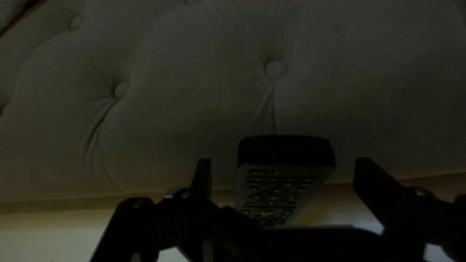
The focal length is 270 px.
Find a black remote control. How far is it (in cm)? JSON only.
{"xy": [285, 162], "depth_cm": 14.2}
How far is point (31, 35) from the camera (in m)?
0.334
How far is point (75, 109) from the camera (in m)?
0.271
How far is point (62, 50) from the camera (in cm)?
30.9
